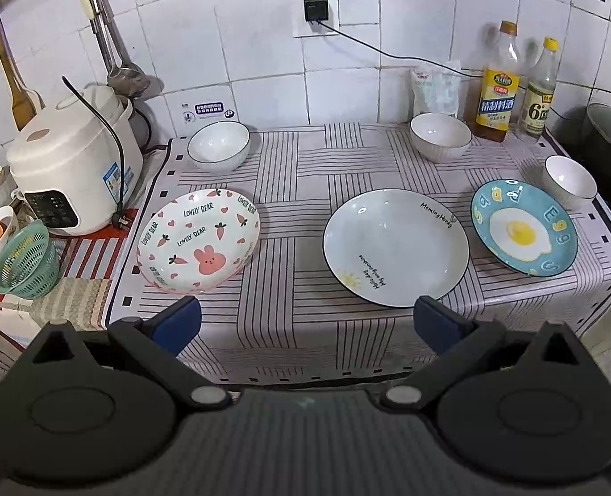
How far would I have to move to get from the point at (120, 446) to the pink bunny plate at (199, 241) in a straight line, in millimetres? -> approximately 485 mm
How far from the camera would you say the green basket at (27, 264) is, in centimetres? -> approximately 46 cm
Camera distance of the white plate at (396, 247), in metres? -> approximately 0.47 m
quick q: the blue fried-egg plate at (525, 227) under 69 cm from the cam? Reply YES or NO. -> YES
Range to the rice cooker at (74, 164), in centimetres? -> approximately 42 cm
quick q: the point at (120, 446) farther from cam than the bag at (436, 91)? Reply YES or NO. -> NO
